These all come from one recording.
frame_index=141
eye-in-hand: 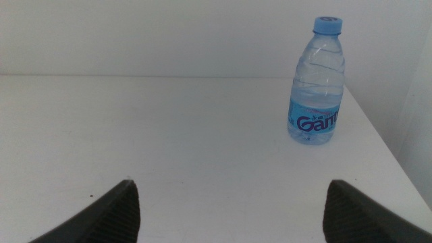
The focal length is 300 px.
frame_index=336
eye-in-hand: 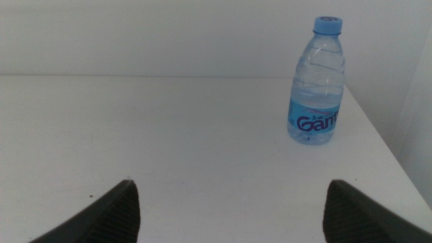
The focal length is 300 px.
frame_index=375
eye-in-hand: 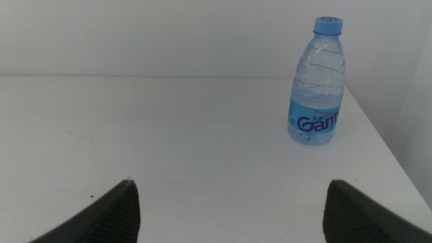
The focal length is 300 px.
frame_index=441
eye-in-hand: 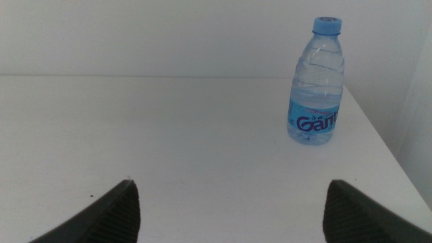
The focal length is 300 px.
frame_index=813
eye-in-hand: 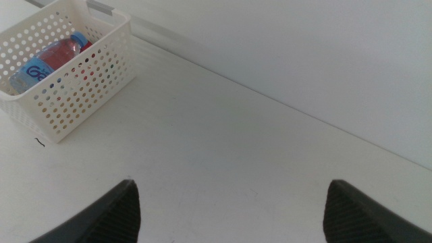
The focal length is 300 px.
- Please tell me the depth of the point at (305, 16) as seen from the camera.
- About 488 mm
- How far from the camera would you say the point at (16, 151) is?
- About 569 mm
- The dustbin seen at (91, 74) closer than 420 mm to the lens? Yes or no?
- No
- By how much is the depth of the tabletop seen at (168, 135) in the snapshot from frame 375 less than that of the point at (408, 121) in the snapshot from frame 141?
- 158 mm
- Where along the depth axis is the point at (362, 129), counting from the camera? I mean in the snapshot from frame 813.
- About 574 mm
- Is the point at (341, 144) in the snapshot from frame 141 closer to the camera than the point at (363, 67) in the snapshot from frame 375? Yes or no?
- Yes
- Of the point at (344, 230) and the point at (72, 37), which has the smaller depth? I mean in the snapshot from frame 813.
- The point at (344, 230)
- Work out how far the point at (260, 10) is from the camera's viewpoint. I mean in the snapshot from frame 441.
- About 562 mm
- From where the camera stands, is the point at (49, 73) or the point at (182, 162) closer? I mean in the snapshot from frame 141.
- The point at (182, 162)
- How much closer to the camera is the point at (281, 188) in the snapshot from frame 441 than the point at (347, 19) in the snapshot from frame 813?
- 96 mm
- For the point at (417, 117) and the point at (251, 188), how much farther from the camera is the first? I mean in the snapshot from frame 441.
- About 219 mm
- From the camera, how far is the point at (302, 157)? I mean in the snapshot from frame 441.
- About 408 mm
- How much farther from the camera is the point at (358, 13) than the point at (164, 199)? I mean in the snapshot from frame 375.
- About 214 mm
